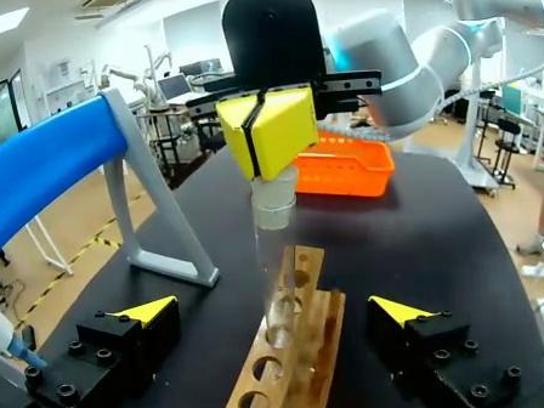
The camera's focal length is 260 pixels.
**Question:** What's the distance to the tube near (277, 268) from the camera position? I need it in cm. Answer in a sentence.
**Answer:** The tube near (277, 268) lies at roughly 13.0 cm from the camera.

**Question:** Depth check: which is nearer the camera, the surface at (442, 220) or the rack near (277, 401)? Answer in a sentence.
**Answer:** Checking the surface at (442, 220) against the rack near (277, 401), the one with less depth is the rack near (277, 401).

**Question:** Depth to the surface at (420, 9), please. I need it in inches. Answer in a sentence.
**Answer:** Seen from the camera, the surface at (420, 9) lies at a depth of 130.1 in.

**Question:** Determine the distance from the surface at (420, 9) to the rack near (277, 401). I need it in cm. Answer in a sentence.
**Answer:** The surface at (420, 9) and the rack near (277, 401) are 583.5 cm apart.

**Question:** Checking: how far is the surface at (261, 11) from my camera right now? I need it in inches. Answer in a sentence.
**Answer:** The range from the camera to the surface at (261, 11) is 5.4 in.

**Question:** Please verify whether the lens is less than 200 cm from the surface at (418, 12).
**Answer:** no

